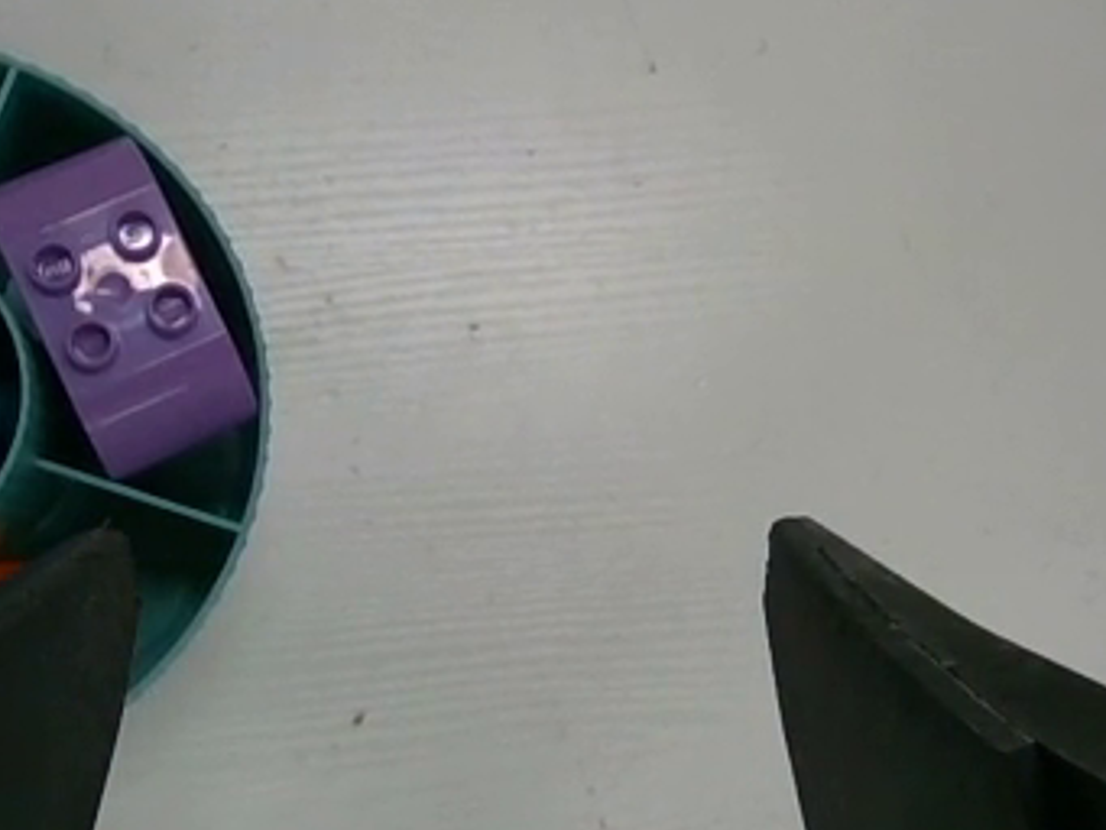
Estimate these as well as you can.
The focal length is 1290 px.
Would the horizontal pixel coordinate of the centre be smaller than that of the purple brick at (85, 235)?
no

Would you be wrong to say the purple brick at (85, 235) is in neither the centre nor the left of the picture?
yes

